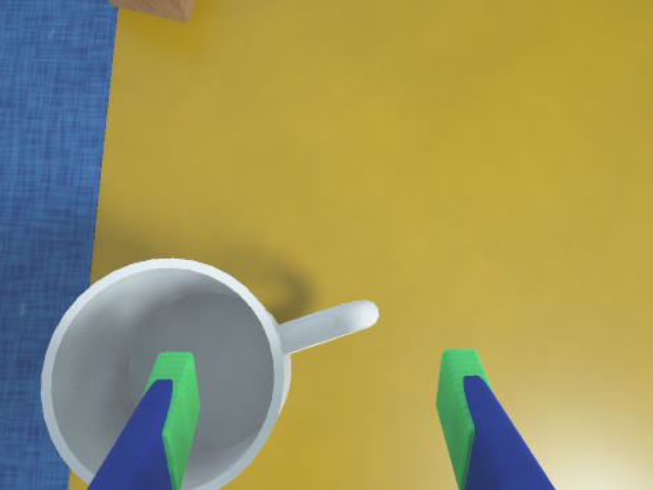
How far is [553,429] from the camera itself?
242 mm

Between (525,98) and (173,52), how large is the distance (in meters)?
0.17

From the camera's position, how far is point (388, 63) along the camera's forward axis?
10.75 inches

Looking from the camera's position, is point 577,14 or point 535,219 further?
point 577,14

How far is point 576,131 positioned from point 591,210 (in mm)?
39

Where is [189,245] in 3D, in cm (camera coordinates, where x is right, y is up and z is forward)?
(-6.3, 0.0, 25.2)

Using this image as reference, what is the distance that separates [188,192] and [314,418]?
117 millimetres

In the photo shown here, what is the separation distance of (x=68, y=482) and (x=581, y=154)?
0.27 meters

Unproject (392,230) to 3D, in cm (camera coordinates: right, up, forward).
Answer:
(3.0, 0.7, 25.7)

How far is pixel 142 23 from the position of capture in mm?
273

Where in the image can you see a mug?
[177,317]

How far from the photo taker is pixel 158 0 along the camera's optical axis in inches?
10.20

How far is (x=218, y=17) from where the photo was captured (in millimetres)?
275

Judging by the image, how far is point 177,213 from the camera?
0.26 metres

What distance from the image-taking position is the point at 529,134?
0.881 ft

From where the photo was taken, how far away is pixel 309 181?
26.0 centimetres
